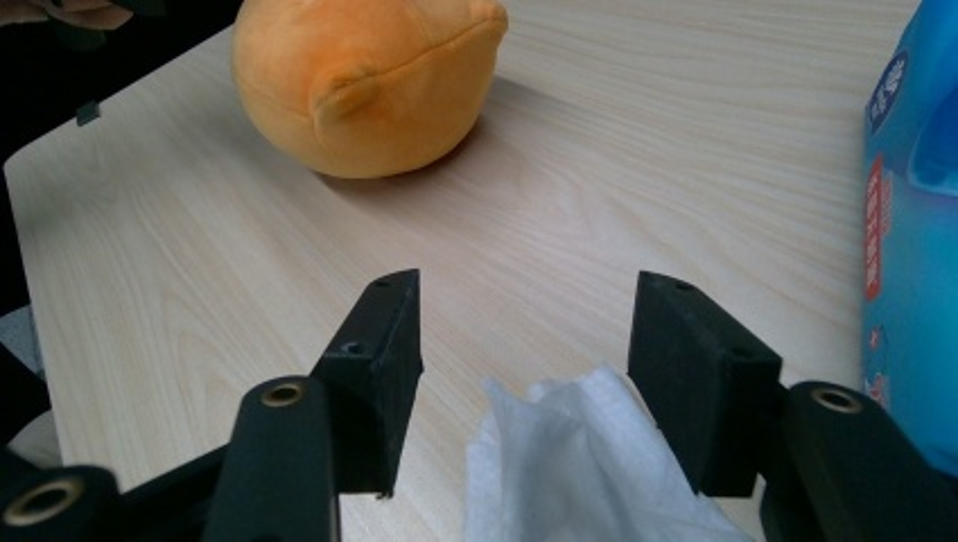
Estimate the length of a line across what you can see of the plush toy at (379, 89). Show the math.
Physical size ≈ 11.9 cm
Endpoints: (238, 89), (486, 89)
Apparent size = 486 − 238 = 248 px
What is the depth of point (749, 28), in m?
0.283
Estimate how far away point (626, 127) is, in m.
0.256
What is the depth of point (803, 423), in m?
0.060
